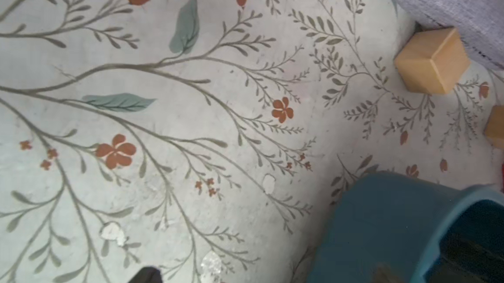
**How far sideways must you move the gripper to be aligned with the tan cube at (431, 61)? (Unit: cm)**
9.9 cm to the right

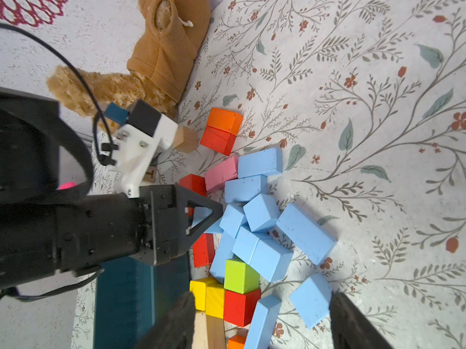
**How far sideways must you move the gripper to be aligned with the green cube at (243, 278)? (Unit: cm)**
2.3 cm to the left

